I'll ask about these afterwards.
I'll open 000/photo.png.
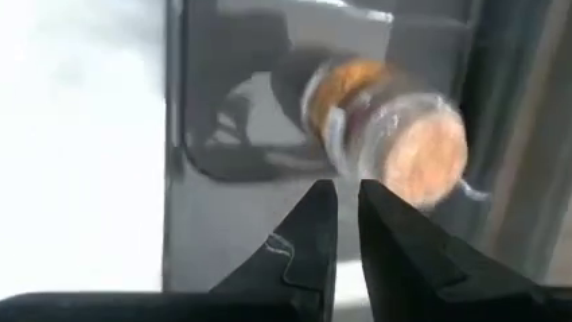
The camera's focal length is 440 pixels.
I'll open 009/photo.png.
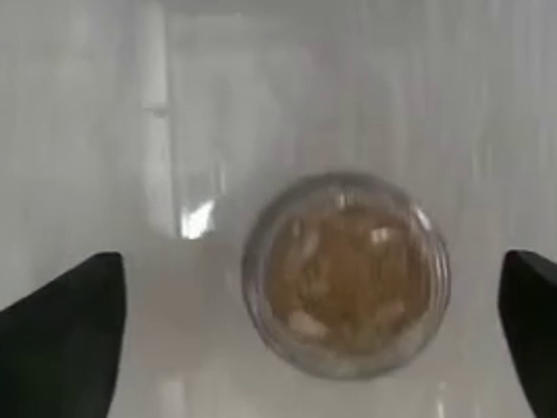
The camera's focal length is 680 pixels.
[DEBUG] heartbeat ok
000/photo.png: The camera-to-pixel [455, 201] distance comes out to 0.210 meters.
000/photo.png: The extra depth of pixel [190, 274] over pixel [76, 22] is 0.047 meters.
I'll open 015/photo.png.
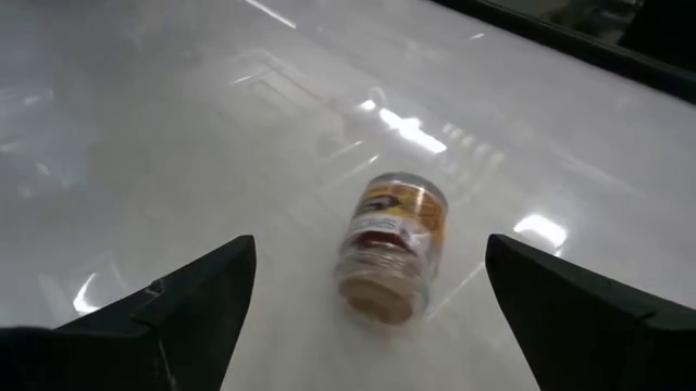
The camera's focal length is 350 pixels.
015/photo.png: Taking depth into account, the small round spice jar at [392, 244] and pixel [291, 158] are 0.112 meters apart.
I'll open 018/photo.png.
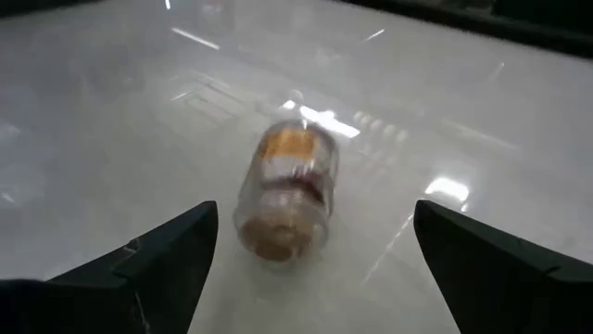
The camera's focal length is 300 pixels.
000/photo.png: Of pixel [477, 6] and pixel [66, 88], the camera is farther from pixel [477, 6].
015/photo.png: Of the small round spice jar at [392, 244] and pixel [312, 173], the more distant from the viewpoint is pixel [312, 173].
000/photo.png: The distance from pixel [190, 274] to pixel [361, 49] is 0.118 meters.
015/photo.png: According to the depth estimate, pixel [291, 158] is 0.220 meters from the camera.
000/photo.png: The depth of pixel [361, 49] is 0.173 meters.
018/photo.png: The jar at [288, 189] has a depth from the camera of 0.115 meters.
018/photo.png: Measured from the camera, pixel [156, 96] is 0.239 meters away.
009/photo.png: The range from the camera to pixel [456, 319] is 0.177 meters.
